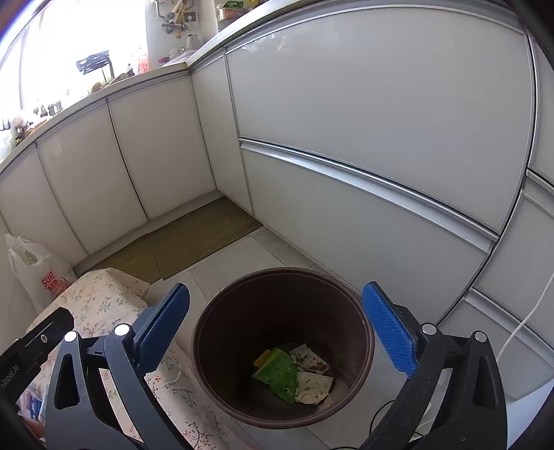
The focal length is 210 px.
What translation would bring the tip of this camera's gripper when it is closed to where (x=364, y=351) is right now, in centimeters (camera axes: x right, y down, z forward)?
(11.7, 13.2, 10.5)

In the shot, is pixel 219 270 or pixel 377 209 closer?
pixel 377 209

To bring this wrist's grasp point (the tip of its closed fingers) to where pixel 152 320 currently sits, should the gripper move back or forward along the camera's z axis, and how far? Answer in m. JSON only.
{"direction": "back", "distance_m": 0.057}

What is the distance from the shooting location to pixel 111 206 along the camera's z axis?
0.78m

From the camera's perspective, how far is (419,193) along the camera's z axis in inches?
10.91

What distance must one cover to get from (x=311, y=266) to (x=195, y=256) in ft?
1.54

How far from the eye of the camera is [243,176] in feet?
2.50

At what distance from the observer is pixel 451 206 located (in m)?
0.23

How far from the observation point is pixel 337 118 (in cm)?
33.9

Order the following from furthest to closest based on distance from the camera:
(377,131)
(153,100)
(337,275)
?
1. (153,100)
2. (337,275)
3. (377,131)

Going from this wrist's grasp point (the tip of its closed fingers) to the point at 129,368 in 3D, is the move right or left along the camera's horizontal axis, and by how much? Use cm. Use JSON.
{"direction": "left", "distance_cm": 4.8}

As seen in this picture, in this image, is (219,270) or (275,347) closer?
(275,347)

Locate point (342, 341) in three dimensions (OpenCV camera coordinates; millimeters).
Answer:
(124, 219, 348)

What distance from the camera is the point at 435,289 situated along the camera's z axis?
1.007 ft

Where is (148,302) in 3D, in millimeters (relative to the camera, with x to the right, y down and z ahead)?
(-475, 283, 651)

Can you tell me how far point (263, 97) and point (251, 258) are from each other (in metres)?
0.56

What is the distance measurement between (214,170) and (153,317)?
1.03m

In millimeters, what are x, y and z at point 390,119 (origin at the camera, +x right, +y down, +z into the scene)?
(170, -159, 260)

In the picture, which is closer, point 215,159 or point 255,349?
point 255,349

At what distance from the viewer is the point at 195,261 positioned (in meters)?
0.81

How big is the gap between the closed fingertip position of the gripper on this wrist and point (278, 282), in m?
0.24

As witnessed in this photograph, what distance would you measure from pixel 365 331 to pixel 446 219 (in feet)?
0.68

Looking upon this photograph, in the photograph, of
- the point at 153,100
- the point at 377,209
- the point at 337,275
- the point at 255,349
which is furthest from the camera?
the point at 153,100

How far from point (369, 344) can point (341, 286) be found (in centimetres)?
10.6

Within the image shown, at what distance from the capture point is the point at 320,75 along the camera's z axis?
311 mm

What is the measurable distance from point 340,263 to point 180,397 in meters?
0.47

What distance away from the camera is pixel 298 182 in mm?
523
